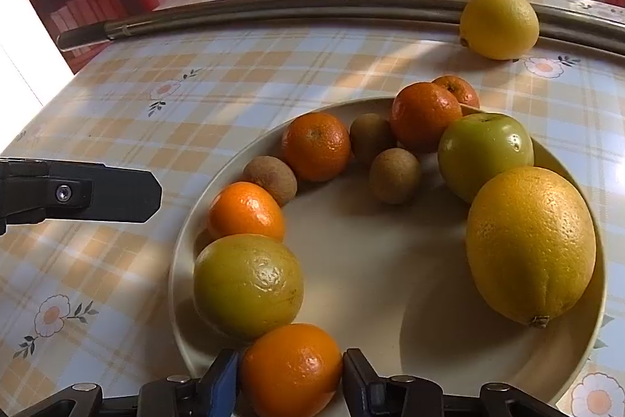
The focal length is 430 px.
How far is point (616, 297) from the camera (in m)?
0.158
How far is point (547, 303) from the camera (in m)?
0.132
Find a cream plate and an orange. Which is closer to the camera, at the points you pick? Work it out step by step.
Cream plate: at (388, 283), depth ≈ 19.0 cm
Orange: at (291, 369), depth ≈ 12.4 cm
Compare the depths: 12.4 < 19.0
Closer: orange
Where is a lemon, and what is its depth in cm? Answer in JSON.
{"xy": [530, 222], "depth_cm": 13.4}
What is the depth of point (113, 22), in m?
0.476
